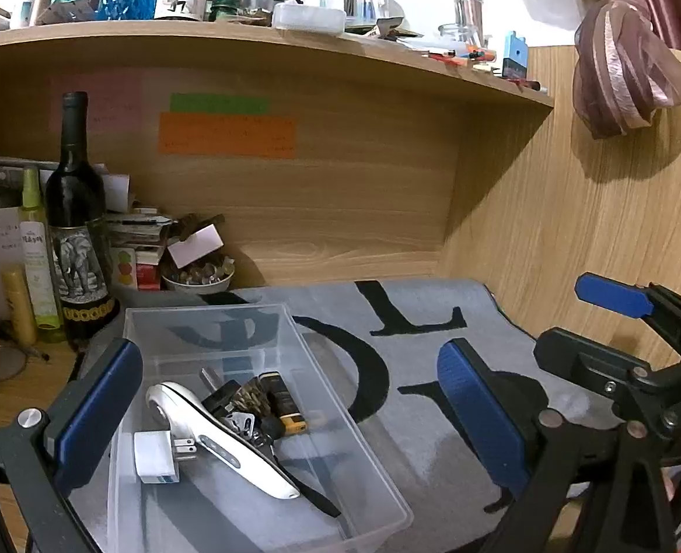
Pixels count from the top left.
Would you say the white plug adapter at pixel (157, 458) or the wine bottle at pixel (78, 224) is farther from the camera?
The farther one is the wine bottle.
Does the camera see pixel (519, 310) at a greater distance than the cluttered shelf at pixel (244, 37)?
yes
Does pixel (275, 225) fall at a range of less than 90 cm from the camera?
yes
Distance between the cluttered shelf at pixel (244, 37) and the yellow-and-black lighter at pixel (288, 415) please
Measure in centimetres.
My estimate is 34.1 cm.
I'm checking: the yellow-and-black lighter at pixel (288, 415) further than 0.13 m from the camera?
yes
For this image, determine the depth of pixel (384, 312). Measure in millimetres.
The depth is 536 mm.
